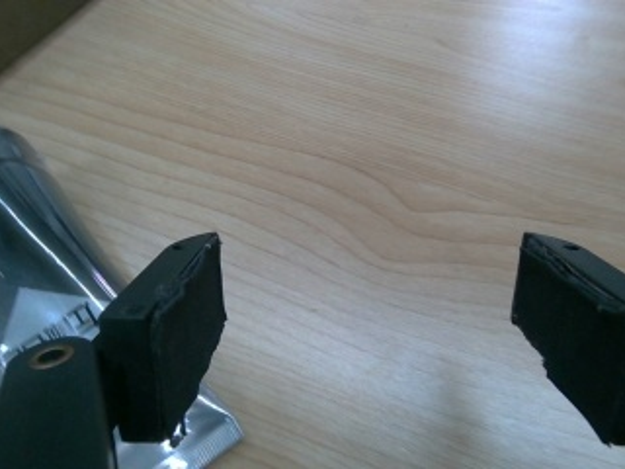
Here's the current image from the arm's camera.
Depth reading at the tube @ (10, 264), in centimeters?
14.0 centimeters.
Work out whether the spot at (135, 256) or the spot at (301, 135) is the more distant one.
The spot at (301, 135).
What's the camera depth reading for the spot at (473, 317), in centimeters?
14.6 centimeters.
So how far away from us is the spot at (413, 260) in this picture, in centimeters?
15.9 centimeters.
